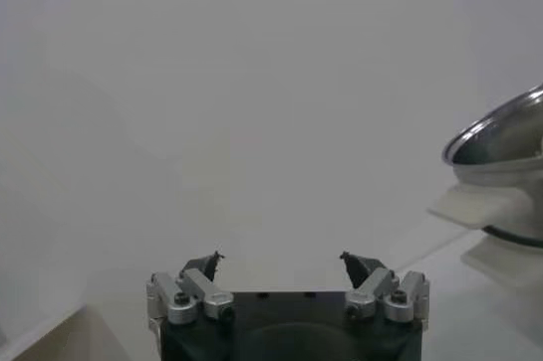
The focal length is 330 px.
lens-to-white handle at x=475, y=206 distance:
26.4 centimeters
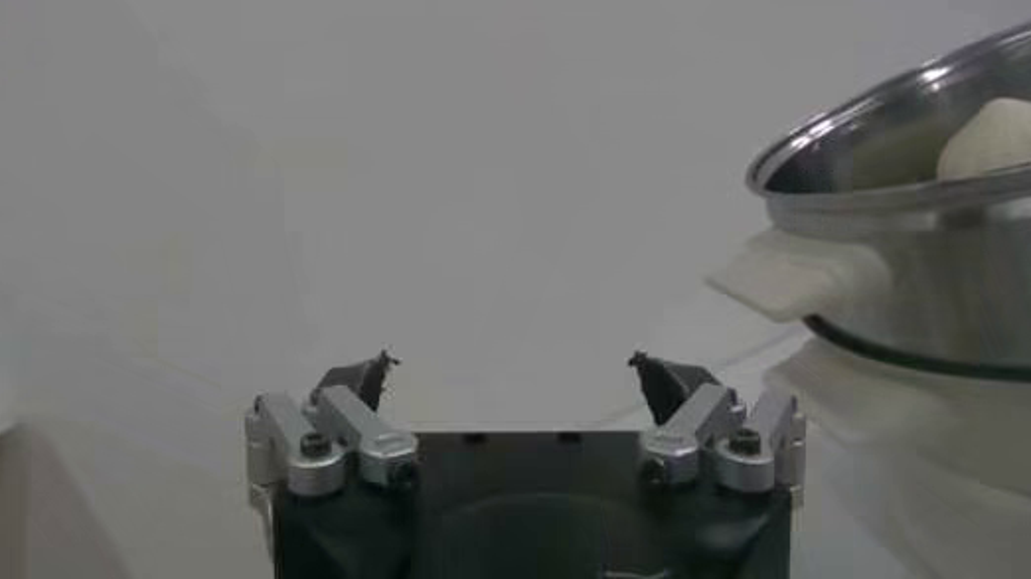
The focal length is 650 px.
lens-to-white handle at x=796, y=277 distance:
26.3 centimeters
